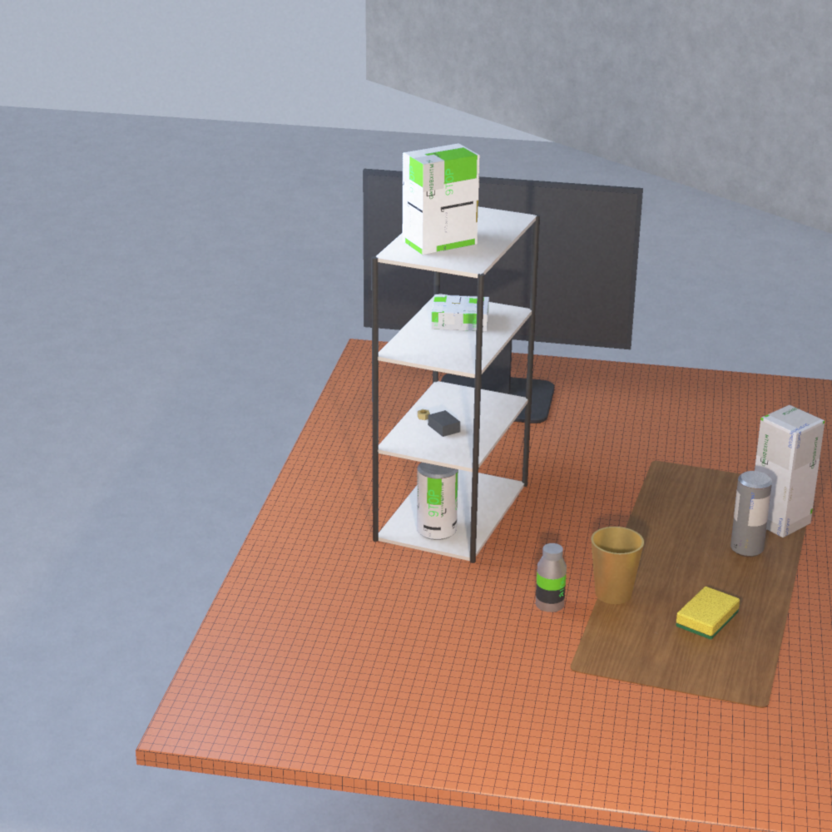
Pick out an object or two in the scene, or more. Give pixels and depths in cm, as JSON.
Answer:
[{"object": "bottle", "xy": [551, 579], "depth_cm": 250.3}, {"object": "cup", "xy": [616, 562], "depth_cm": 250.2}]

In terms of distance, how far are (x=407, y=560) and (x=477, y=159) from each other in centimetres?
65.1

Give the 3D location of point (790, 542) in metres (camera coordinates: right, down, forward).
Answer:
(0.614, 0.206, 2.713)

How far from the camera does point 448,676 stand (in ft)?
7.824

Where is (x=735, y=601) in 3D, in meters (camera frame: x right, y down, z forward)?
(0.484, 0.281, 2.514)

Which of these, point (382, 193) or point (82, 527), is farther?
point (82, 527)

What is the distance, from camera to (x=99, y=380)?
5.004 metres

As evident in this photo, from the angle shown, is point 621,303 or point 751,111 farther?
point 751,111

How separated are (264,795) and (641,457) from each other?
1.061m

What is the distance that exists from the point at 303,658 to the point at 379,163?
4597 millimetres

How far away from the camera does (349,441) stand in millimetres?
3010

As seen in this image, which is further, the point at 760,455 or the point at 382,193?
the point at 382,193

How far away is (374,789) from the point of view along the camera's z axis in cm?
218.9

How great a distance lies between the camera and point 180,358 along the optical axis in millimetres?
5148

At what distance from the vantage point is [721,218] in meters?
6.274

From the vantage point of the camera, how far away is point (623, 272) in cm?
299.3

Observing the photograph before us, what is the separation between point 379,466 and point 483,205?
506 millimetres

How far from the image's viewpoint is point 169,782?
3.378m
